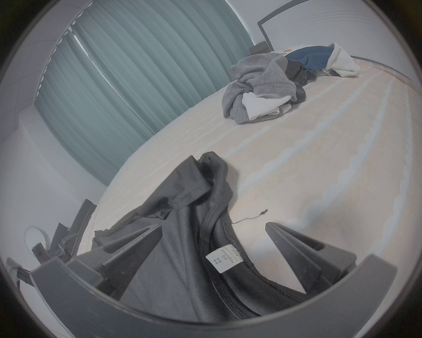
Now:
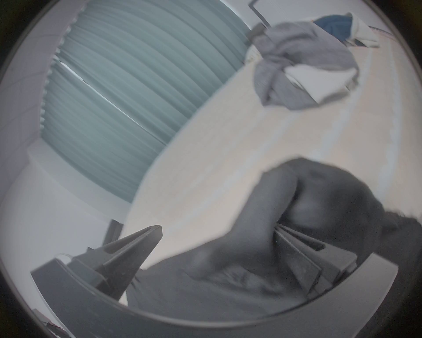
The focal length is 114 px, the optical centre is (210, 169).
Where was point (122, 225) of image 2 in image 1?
[95, 206]
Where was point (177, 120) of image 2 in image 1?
[168, 114]
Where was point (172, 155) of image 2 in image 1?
[155, 145]
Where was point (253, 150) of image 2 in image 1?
[204, 147]
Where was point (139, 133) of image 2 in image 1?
[129, 119]
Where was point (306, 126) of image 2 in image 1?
[238, 135]
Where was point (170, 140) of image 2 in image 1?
[157, 132]
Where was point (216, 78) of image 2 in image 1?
[211, 83]
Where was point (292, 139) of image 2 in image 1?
[226, 142]
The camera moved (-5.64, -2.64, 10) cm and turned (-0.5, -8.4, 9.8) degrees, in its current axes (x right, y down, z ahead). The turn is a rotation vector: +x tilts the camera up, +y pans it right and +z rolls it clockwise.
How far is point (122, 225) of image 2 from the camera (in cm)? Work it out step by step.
Same point in image 1: (95, 206)
Lens distortion: too large to triangulate
Depth by eye ≈ 163.7 cm
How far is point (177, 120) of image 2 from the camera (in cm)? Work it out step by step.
Same point in image 1: (168, 114)
Lens distortion: too large to triangulate
Depth by eye ≈ 127.5 cm
